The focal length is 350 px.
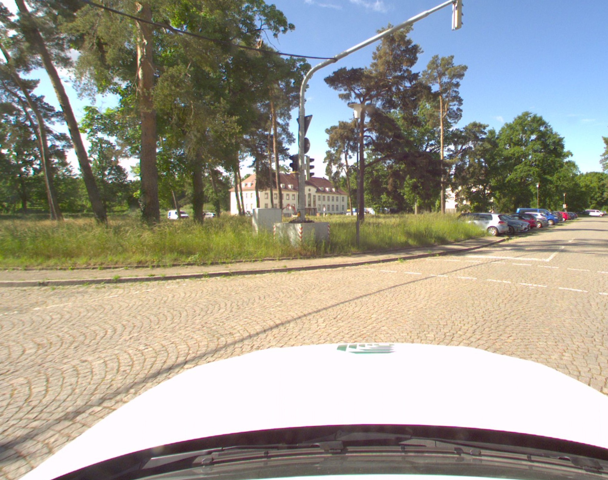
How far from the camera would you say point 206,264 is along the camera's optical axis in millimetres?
10849

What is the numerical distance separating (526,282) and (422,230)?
856 cm

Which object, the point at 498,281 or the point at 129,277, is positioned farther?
the point at 129,277

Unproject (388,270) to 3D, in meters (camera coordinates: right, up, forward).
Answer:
(2.25, -0.78, 9.06)

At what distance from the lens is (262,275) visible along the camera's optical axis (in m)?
9.34

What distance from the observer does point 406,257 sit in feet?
38.6

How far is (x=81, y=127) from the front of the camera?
21.5m

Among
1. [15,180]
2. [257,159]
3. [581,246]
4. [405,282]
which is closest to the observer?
[405,282]

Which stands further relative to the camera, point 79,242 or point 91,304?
point 79,242

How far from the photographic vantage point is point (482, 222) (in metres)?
20.7

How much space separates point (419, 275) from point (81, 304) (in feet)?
21.6

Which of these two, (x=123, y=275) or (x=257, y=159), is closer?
(x=123, y=275)

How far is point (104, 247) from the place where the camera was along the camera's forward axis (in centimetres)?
1148

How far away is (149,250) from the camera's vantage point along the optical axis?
11.3 meters

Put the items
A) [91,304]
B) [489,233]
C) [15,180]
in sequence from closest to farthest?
[91,304] < [489,233] < [15,180]

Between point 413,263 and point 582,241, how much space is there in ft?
39.8

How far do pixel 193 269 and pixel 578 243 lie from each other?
640 inches

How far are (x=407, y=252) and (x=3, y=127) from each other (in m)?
19.2

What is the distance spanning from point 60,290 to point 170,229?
3203mm

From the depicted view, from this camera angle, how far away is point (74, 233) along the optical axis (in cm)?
1200

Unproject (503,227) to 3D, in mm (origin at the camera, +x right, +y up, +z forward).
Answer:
(12285, 696, 20078)

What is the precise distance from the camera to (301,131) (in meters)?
12.6

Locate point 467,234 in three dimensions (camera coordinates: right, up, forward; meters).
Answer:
(8.76, 0.23, 17.72)
